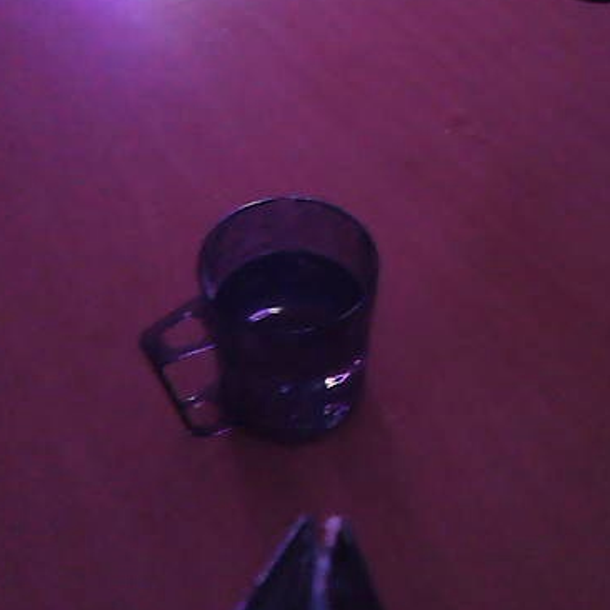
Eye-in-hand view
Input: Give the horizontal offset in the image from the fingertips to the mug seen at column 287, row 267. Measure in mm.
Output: 35 left
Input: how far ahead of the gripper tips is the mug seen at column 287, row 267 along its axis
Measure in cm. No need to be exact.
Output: 15
